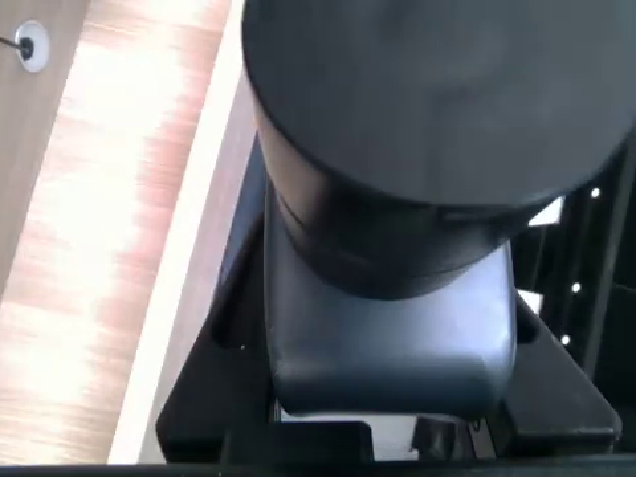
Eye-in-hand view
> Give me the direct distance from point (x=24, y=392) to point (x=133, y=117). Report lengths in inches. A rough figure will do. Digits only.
15
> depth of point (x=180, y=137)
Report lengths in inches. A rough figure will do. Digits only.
22
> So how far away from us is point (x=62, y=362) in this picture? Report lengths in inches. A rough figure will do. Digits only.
22
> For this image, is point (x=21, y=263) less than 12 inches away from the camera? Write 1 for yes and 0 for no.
0
